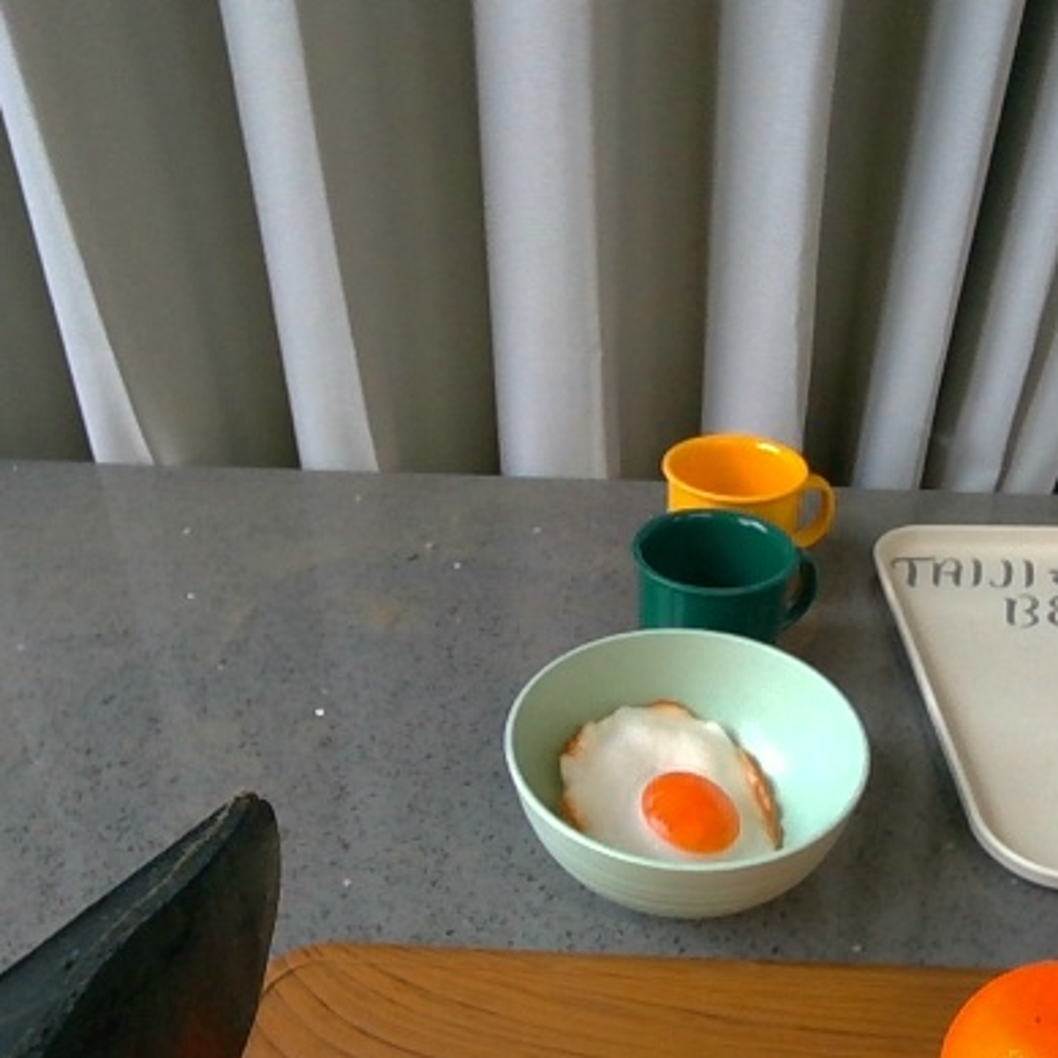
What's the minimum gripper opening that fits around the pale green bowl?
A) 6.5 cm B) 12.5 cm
B) 12.5 cm
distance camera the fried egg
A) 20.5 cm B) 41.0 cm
B) 41.0 cm
